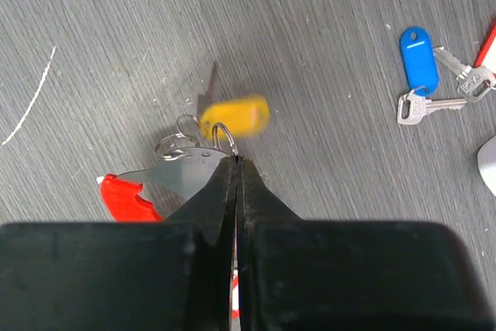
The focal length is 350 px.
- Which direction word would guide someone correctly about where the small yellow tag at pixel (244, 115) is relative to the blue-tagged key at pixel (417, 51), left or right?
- left
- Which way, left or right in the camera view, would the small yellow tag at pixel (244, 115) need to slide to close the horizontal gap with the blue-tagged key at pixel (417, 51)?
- right
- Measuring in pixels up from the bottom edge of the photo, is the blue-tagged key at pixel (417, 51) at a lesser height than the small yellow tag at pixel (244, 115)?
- no
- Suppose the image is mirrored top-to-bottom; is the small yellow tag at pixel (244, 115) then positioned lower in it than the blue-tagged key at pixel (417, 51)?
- no
